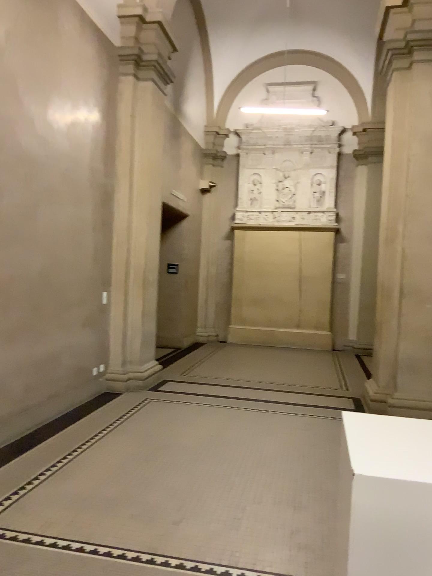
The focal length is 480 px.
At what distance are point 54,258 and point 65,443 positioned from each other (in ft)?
5.71

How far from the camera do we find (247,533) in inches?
108

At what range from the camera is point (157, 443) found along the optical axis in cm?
412

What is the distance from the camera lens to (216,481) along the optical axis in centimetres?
341

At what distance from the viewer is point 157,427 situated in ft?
14.9

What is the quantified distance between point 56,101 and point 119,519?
12.5ft

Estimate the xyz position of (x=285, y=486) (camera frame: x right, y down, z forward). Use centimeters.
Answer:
(48, 141, 337)

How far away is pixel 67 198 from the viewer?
4.92m

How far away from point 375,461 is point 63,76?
4771 millimetres

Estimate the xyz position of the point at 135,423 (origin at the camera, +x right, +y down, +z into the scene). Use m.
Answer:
(-0.79, 1.33, 4.63)

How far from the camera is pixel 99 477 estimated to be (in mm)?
3422

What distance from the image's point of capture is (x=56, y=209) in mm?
4684

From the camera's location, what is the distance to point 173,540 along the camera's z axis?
265 cm

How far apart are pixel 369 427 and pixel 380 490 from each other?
0.40 m

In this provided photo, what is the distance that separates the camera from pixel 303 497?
3207mm

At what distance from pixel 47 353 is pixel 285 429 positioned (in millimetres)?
2406

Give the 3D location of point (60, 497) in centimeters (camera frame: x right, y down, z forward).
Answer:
(-102, 137, 311)
